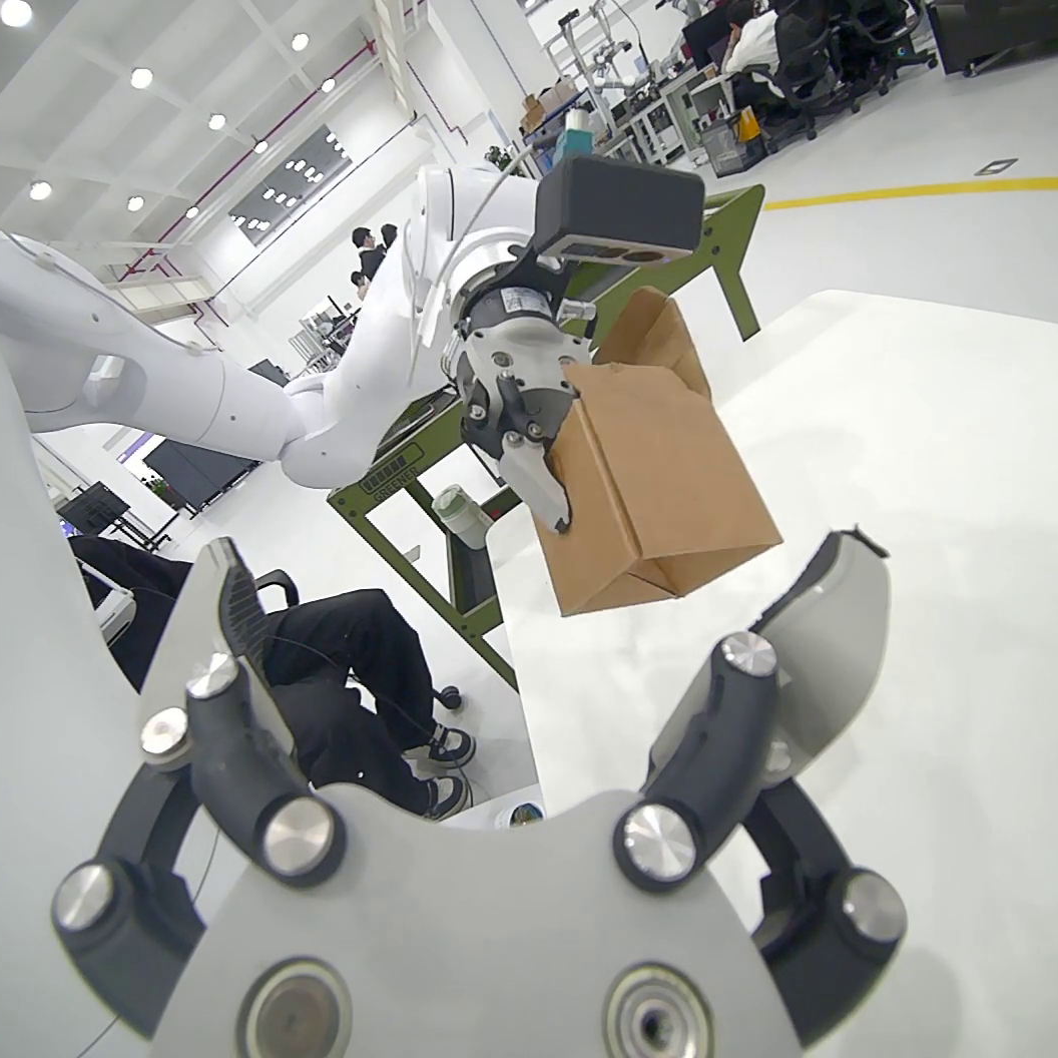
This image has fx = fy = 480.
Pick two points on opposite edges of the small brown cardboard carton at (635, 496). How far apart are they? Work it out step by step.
Real span ~ 13.5 cm
Edge pixels: (576, 364), (680, 597)
Span in the image = sqrt((680 - 576)**2 + (597 - 364)**2) = 255 px
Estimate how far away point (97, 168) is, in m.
4.26
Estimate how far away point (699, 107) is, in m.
3.92
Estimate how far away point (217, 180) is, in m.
5.57
